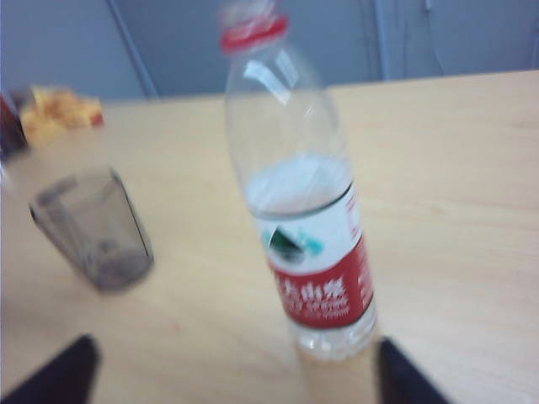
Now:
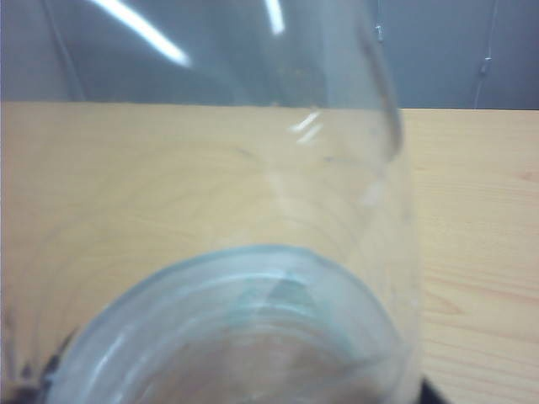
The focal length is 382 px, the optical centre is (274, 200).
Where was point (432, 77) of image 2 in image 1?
[487, 35]
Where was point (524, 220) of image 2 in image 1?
[508, 154]
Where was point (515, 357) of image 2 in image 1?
[474, 233]
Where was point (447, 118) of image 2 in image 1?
[470, 80]
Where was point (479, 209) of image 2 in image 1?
[476, 150]
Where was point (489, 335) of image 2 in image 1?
[460, 223]
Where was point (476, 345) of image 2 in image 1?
[450, 228]
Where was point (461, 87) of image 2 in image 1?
[517, 42]
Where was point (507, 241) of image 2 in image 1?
[490, 169]
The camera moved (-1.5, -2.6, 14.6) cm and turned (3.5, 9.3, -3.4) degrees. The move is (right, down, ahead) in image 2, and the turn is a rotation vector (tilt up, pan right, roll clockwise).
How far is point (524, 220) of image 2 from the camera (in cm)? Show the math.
Same point in image 1: (508, 154)
Lens distortion: small
Corrected for the turn = (508, 154) rotated by (-3.5, -9.3, 3.4) degrees = (430, 191)
Parallax in x = 430 − 524 = -94 px
Pixels from centre = 430 − 274 = 156 px
Depth = (focal length × move right − pixels from centre × move ahead) / parallax = (382 × (-1.5) − 156 × 14.6) / (-94) = (-573 − 2277.6) / (-94) = -2850.6 / (-94) = 30.3 cm
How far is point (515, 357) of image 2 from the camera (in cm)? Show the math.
Same point in image 1: (474, 233)
Lens distortion: small
Corrected for the turn = (474, 233) rotated by (-3.5, -9.3, 3.4) degrees = (399, 263)
Parallax in x = 399 − 515 = -116 px
Pixels from centre = 399 − 274 = 125 px
Depth = (focal length × move right − pixels from centre × move ahead) / parallax = (382 × (-1.5) − 125 × 14.6) / (-116) = (-573 − 1825) / (-116) = -2398 / (-116) = 20.7 cm
